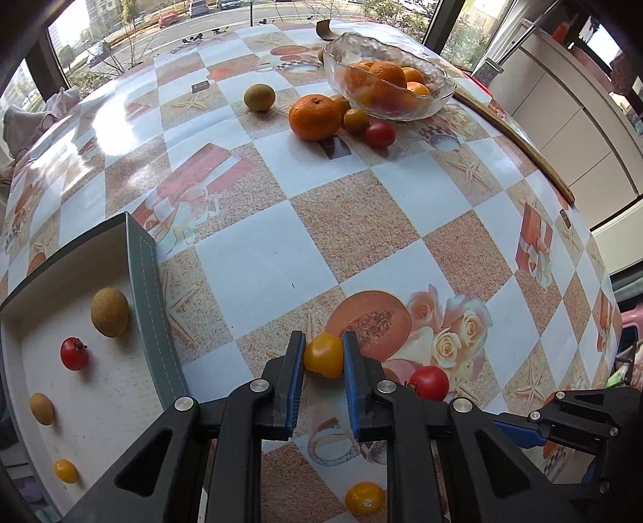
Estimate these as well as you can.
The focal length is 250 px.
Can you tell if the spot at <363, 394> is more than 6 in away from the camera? No
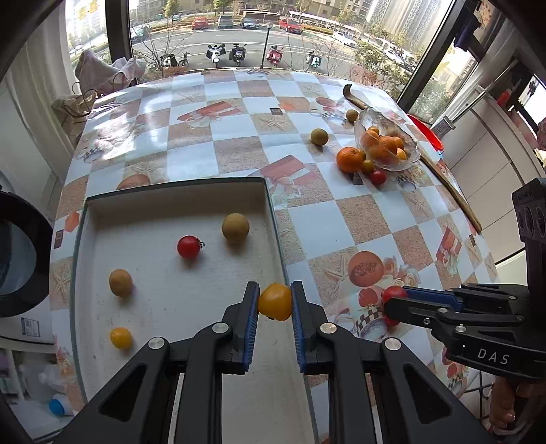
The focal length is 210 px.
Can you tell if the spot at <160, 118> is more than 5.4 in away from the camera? Yes
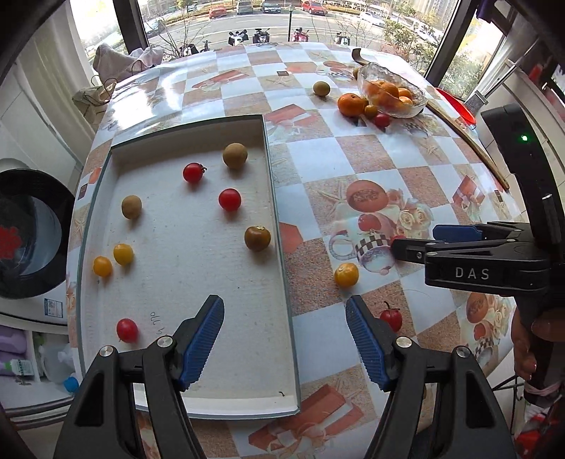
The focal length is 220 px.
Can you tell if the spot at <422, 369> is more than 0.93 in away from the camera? Yes
